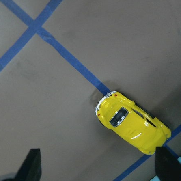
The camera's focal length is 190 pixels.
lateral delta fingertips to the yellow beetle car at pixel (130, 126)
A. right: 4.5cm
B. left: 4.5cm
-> A
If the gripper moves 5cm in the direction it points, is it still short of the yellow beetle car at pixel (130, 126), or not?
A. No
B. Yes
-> B
